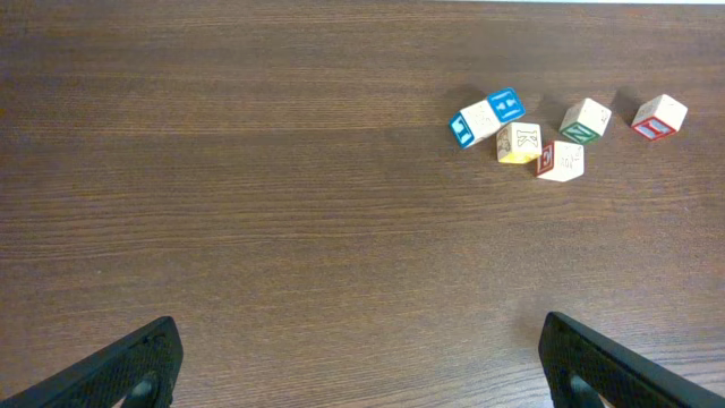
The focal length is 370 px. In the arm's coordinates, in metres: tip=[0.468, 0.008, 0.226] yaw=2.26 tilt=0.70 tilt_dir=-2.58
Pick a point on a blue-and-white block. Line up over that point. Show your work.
Blue-and-white block: pixel (474, 124)
Where the gripper would land: (332, 306)
Gap right in the picture ~ 0.126 m
Gap up in the picture ~ 0.166 m
Picture right, in the arm's axes = (cos(yaw), sin(yaw)) = (cos(2.26), sin(2.26)) = (-0.636, 0.772)
Picture up, in the arm's axes = (-sin(yaw), cos(yaw)) = (-0.772, -0.636)
Move = gap right * picture right + gap up * picture up = 0.126 * (-0.636, 0.772) + 0.166 * (-0.772, -0.636) = (-0.208, -0.008) m
Goal = tip + move = (0.468, 0.008) + (-0.208, -0.008) = (0.260, 0.000) m
Length of the move = sqrt((-0.208)**2 + (-0.008)**2) = 0.208 m
Lined up already (within 0.02 m)? 0.208 >= 0.02, so no
